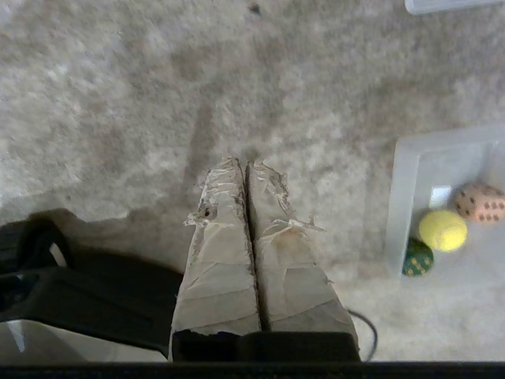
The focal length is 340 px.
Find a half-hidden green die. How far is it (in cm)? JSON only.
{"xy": [416, 258], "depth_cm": 56.3}
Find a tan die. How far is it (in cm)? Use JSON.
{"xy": [482, 201], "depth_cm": 51.6}
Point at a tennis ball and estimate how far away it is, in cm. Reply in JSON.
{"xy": [443, 230], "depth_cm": 53.6}
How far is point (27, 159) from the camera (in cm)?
53.4
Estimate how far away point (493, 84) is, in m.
0.48
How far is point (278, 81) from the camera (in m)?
0.48
